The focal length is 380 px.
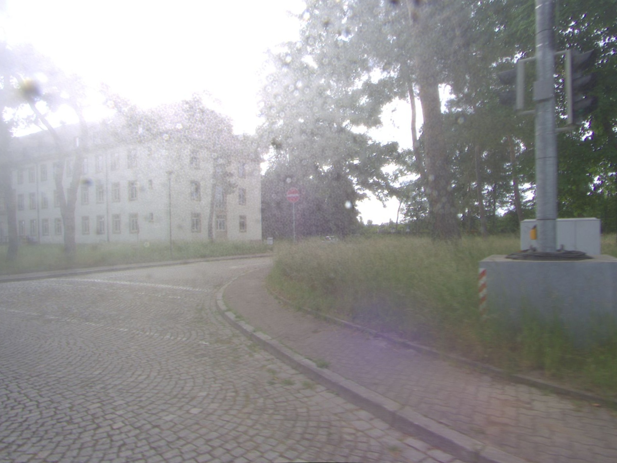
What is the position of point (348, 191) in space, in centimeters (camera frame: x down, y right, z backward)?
(-216, 226, -2151)

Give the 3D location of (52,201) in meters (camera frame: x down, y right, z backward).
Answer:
(-3.79, -33.75, -51.08)

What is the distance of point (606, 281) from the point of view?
3759mm

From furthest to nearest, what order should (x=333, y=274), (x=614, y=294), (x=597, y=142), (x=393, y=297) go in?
1. (x=597, y=142)
2. (x=333, y=274)
3. (x=393, y=297)
4. (x=614, y=294)

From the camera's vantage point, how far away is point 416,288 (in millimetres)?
5823

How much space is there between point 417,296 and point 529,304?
5.23 ft

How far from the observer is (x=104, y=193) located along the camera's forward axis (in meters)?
45.6

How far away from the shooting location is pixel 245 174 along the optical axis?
51.9m

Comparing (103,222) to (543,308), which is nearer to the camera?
(543,308)

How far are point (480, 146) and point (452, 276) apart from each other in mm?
4703

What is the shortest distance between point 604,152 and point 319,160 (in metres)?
12.2

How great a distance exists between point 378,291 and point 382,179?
12251 mm

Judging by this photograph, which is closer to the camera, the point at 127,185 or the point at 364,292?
the point at 364,292

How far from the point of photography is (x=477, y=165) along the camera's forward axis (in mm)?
41201

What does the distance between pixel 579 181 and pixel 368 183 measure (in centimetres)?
897

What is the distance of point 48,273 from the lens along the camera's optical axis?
16.6 meters

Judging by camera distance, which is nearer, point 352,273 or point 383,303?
point 383,303

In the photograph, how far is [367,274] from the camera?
6964mm

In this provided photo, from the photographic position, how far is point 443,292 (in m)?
4.83

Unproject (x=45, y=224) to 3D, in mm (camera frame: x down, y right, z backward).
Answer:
(-850, -35377, -52087)

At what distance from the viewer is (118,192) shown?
44.7 m

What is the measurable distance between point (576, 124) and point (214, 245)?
28.3m

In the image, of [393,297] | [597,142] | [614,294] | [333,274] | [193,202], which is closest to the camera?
[614,294]
